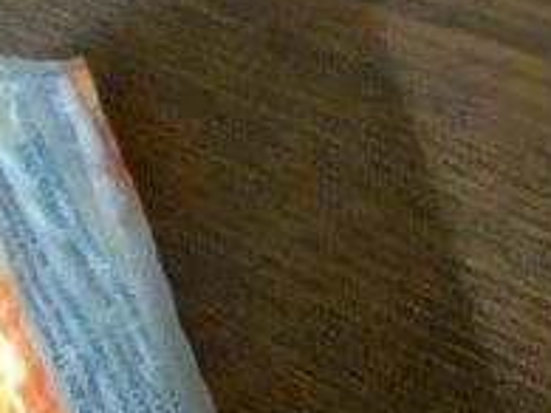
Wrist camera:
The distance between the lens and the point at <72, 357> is 0.082 meters.
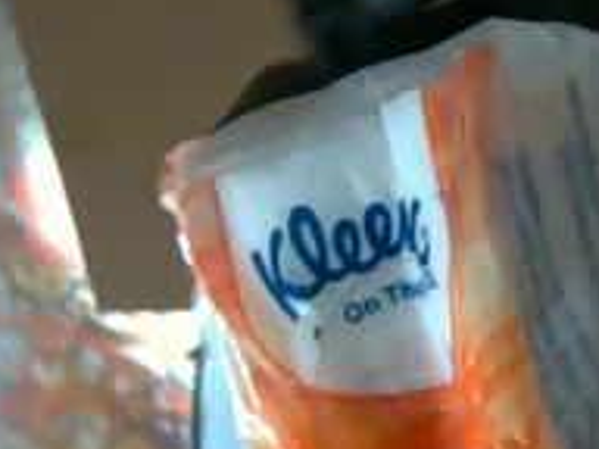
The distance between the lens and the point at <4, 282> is 2.741 meters.
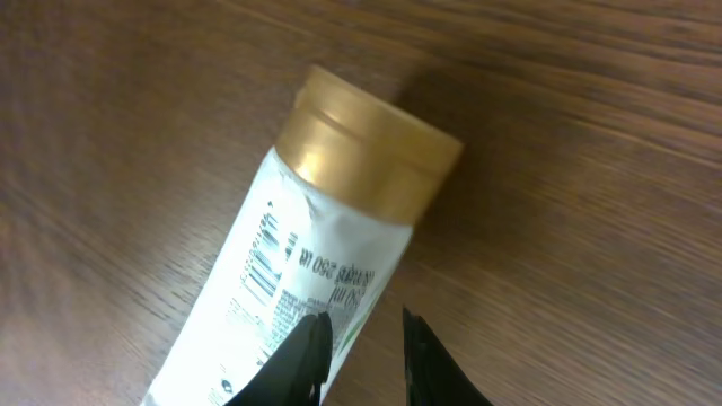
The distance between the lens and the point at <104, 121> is 0.202 meters.
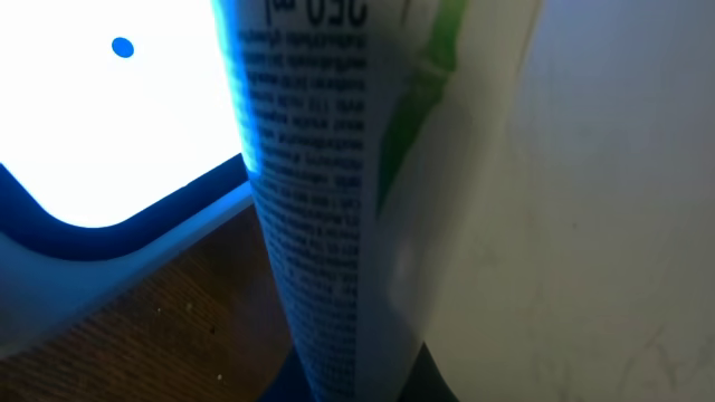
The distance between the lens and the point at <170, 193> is 0.082 meters.
